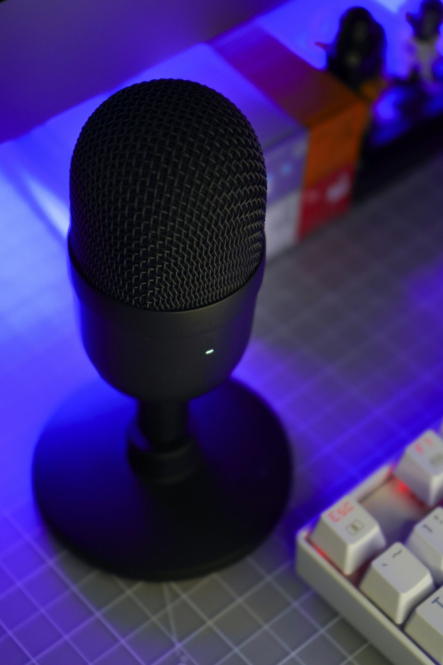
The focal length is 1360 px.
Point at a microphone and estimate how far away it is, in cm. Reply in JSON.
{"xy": [165, 342], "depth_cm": 40.8}
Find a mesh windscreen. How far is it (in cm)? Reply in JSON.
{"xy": [167, 197], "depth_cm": 36.8}
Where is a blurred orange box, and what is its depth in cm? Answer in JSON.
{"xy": [301, 98], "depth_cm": 48.5}
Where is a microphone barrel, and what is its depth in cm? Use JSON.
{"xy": [165, 341], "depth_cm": 40.8}
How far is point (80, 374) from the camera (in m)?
0.540
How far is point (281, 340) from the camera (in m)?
0.565
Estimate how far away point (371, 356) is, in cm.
56.1
